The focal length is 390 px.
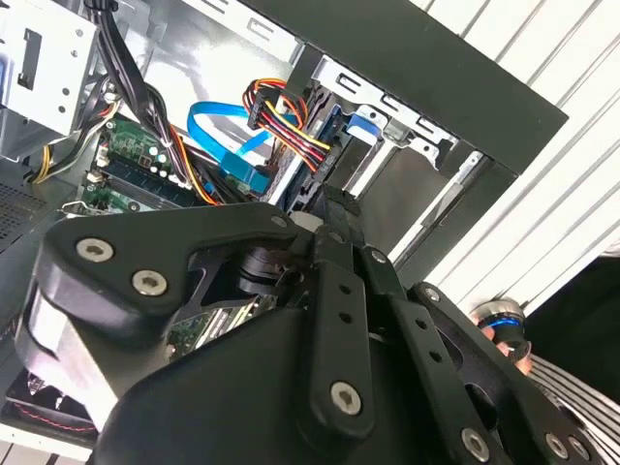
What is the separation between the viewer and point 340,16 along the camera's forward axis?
0.545ft

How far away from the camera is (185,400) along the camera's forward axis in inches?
2.39

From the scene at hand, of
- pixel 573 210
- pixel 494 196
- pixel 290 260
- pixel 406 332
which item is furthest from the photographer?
pixel 573 210

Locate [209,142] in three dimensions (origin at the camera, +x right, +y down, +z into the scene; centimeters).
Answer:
(-4.7, -4.2, 18.4)

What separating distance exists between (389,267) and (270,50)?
0.380ft

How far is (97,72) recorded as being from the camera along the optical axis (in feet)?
0.885

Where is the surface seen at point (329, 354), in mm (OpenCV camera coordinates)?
(4, 24, 73)

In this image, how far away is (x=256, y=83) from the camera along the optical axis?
0.719ft

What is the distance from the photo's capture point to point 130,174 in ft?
1.153

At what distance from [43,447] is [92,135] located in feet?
0.934

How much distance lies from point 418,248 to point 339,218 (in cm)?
9.6

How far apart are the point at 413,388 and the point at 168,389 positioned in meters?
0.050

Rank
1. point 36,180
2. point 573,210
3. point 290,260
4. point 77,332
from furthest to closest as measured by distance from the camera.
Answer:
point 573,210, point 36,180, point 290,260, point 77,332

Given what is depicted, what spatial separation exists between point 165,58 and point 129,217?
0.303m

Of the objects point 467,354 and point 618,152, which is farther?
point 618,152

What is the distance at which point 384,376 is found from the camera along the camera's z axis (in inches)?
3.35

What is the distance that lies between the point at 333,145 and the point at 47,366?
0.552ft

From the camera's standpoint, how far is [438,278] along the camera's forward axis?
464mm

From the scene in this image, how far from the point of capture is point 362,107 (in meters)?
0.199

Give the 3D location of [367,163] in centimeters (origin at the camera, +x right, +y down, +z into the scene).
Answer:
(3.4, -3.8, 22.3)

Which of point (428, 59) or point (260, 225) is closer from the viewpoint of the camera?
point (260, 225)

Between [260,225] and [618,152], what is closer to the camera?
[260,225]

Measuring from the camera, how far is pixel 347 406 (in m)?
0.065
